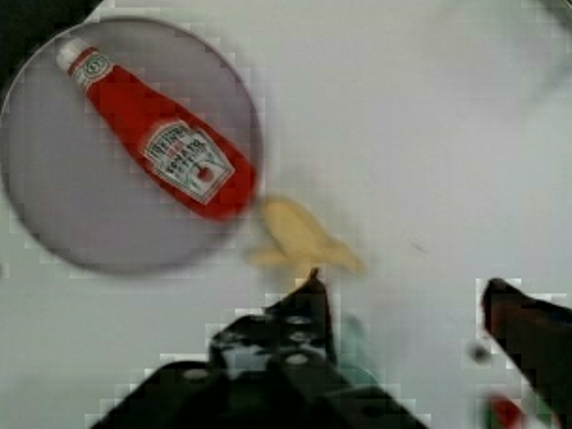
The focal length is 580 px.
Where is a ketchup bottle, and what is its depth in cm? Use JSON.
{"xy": [198, 166], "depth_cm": 51.6}
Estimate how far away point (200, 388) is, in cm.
9.8
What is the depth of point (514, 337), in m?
0.151
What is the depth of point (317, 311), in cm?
13.7
